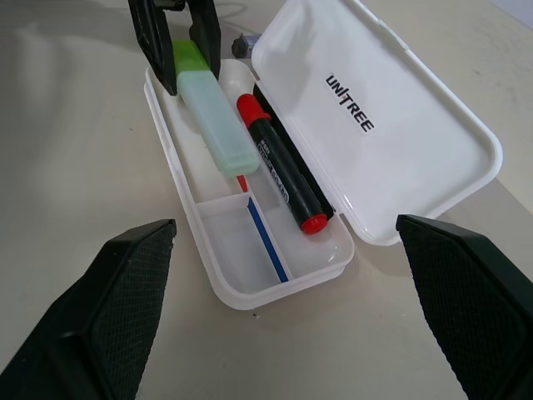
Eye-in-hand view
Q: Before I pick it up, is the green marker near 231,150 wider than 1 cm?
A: yes
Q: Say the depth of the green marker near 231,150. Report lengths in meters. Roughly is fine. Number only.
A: 0.19
